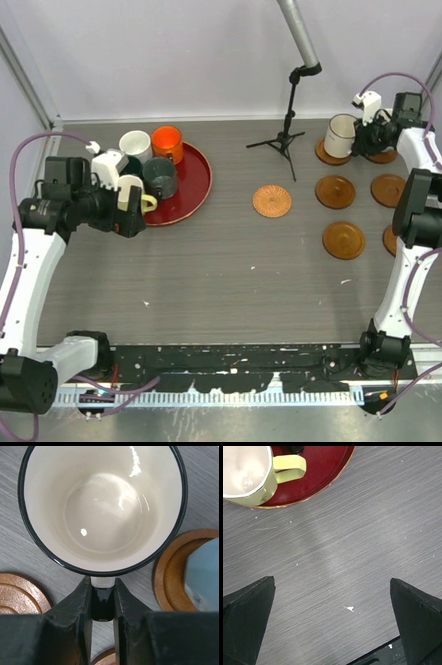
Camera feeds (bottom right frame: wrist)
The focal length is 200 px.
how much to nudge the hand left or right for the pale yellow cup located at <233, 469>
A. 12.1 cm right
B. 12.1 cm left
B.

From the tips of the fingers, how far forward along the approach axis is the pale yellow cup located at <233, 469>?
A. 15.1 cm
B. 9.9 cm
A.

